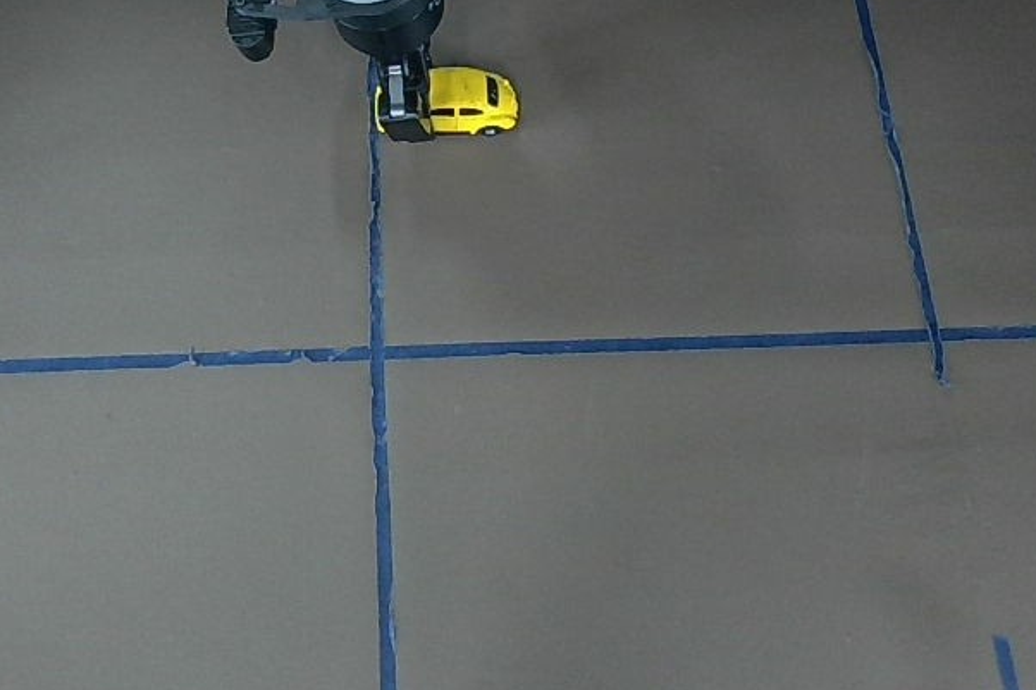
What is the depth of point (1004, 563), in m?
0.789
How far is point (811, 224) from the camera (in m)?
0.889
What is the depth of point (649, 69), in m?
0.936
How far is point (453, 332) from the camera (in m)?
0.841
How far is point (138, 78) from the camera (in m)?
0.915
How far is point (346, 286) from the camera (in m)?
0.854
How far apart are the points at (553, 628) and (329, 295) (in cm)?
27.2
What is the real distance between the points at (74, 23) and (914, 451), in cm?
69.9
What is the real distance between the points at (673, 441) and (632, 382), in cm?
4.9
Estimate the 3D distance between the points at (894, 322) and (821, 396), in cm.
8.0
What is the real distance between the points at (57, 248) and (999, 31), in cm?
75.8
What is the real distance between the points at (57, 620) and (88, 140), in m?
0.341
